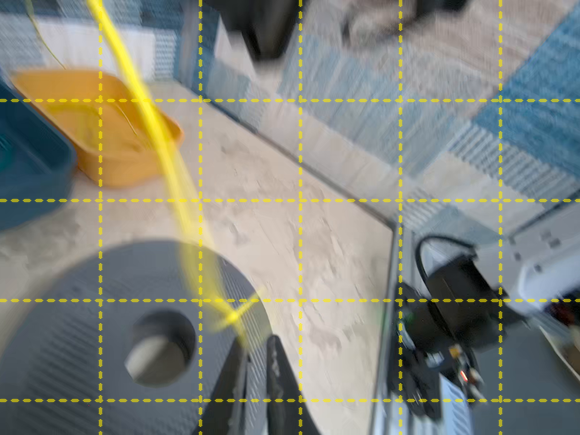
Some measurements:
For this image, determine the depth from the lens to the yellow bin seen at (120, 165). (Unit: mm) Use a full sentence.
The depth of the yellow bin seen at (120, 165) is 307 mm.
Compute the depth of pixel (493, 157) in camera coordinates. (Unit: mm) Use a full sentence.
From the lens, pixel (493, 157) is about 536 mm away.
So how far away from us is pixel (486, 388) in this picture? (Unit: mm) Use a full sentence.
The distance between the lens and pixel (486, 388) is 416 mm.
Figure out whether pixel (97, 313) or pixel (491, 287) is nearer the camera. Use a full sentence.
Between pixel (491, 287) and pixel (97, 313), the one more in the foreground is pixel (97, 313).
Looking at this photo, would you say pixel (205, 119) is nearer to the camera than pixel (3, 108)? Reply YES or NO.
NO.
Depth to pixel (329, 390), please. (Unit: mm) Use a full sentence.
The camera sees pixel (329, 390) at a depth of 301 mm.
